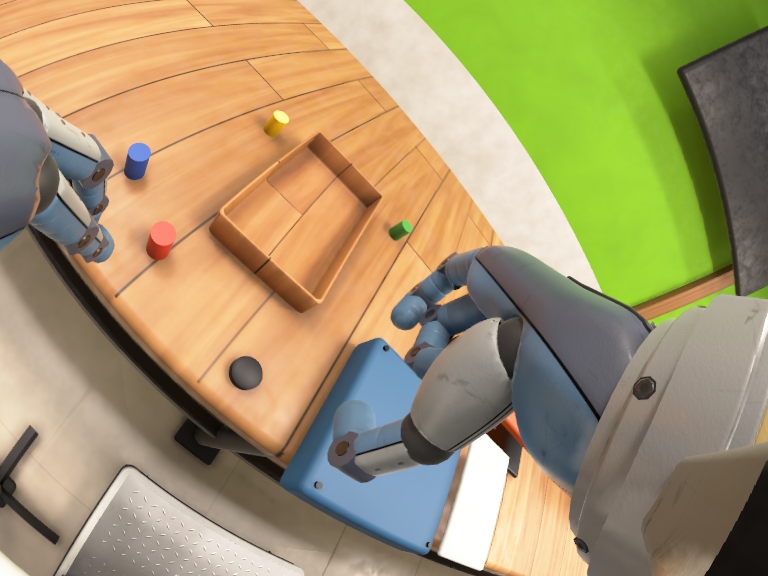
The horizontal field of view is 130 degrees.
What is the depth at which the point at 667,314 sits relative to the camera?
1842 mm

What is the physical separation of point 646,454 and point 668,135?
6.862 feet

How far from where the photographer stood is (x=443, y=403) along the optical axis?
81 mm

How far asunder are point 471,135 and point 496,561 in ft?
6.14

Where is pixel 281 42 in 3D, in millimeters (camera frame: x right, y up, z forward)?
(-232, 556, 604)

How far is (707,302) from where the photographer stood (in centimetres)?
163.7

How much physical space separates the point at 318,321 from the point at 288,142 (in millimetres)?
303

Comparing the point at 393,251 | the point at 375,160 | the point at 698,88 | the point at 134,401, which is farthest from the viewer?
the point at 698,88

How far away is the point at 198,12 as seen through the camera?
450 mm

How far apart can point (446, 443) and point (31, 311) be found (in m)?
1.15

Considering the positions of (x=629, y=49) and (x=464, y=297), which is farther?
(x=629, y=49)

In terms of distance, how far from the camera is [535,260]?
99 millimetres

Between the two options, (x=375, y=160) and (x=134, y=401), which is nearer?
(x=375, y=160)

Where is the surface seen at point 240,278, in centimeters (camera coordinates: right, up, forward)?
(-16.8, 1.1, 37.4)

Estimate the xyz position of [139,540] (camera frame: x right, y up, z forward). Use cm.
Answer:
(-57.8, -59.7, 49.3)

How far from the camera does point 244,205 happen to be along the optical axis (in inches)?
16.01

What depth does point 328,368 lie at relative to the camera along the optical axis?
0.42 metres

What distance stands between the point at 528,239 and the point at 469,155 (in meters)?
0.64

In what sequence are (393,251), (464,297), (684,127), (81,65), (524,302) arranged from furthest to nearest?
(684,127), (393,251), (81,65), (464,297), (524,302)

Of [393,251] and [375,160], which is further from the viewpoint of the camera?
[375,160]

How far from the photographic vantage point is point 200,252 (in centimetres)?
34.6

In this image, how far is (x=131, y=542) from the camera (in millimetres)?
476

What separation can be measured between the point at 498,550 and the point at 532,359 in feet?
2.31
